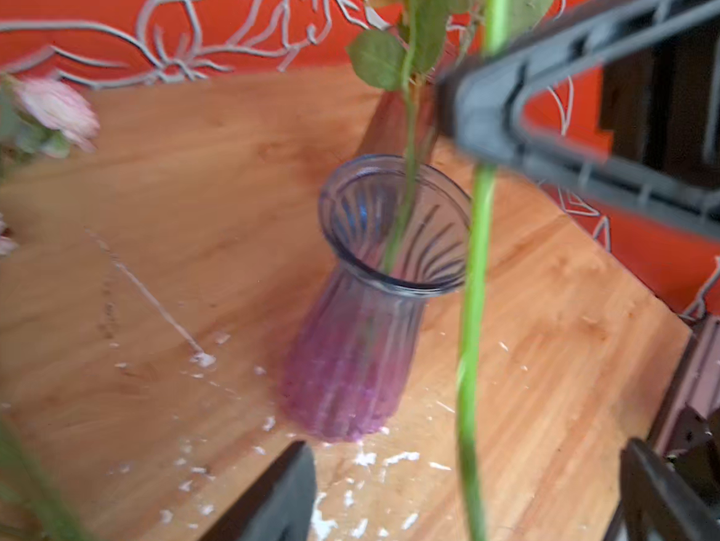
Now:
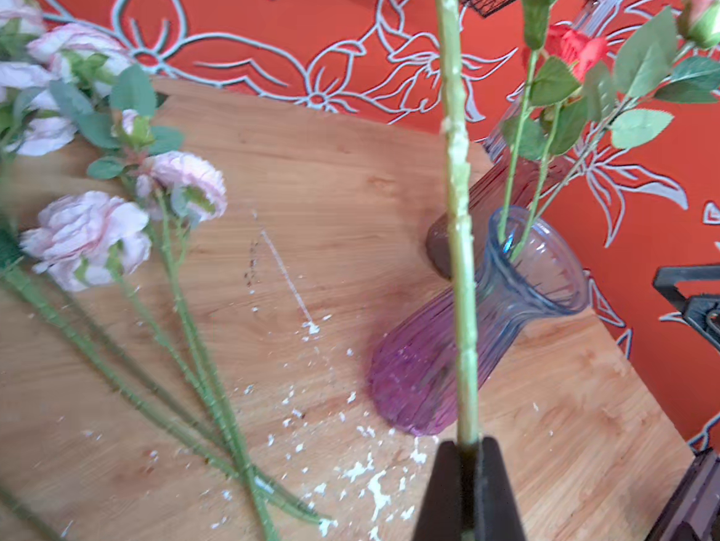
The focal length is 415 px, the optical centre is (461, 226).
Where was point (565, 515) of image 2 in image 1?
[550, 453]
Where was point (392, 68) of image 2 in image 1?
[250, 0]
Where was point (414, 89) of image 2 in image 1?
[291, 17]
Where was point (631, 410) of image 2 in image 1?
[615, 307]
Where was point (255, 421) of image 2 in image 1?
[141, 503]
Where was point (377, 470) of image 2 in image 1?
[315, 496]
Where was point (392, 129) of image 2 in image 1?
[282, 76]
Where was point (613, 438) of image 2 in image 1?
[597, 347]
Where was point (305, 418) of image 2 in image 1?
[211, 471]
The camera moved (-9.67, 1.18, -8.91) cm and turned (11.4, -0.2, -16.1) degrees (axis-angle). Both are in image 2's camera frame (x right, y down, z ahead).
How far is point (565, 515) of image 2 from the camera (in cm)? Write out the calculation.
In image 1: (550, 453)
Lens distortion: small, but non-square pixels can throw off triangulation
Estimated depth ≈ 45.7 cm
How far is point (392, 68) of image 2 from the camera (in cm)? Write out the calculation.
In image 1: (250, 0)
Lens distortion: small, but non-square pixels can throw off triangulation
Estimated depth ≈ 72.9 cm
